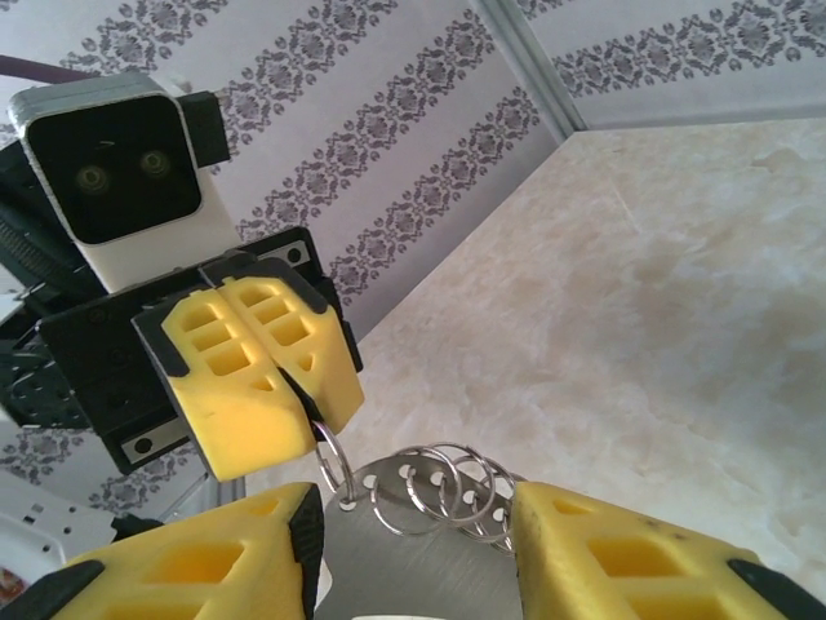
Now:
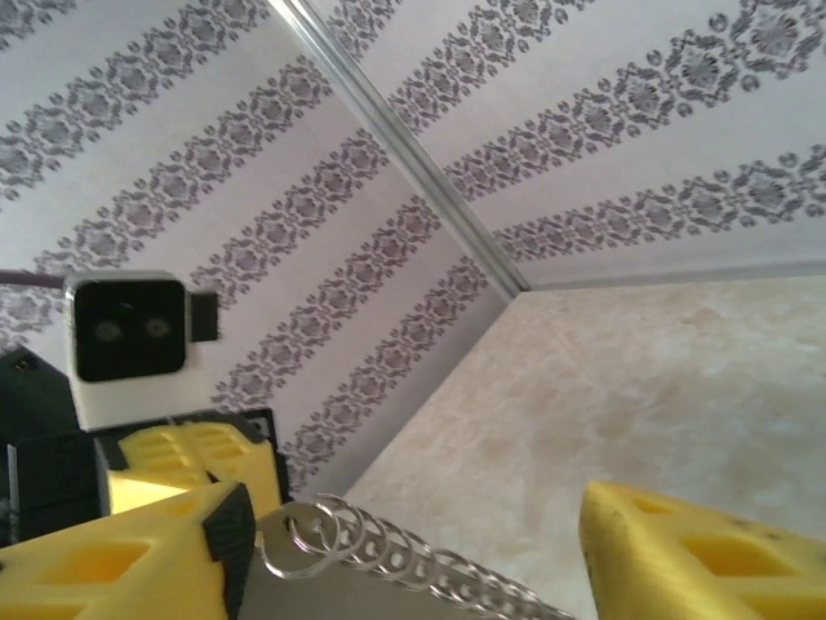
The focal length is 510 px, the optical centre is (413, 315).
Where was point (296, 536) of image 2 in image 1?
moved
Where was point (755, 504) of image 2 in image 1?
[789, 348]
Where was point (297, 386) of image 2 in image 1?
[332, 217]
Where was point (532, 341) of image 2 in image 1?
[580, 183]
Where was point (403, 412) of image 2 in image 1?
[438, 252]
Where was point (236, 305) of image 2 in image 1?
[270, 127]
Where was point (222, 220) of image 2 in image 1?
[254, 27]
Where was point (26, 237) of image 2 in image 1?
[48, 34]
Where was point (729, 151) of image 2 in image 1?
out of view
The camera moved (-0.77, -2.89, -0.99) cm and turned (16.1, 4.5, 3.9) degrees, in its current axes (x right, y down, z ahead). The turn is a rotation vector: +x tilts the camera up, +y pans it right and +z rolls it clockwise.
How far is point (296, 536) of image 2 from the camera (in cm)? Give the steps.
Same point in image 1: it moved, so can't triangulate
Estimated depth ≈ 14.2 cm
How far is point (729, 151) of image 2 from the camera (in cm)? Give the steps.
Same point in image 1: out of view, so can't triangulate
Estimated depth ≈ 46.5 cm
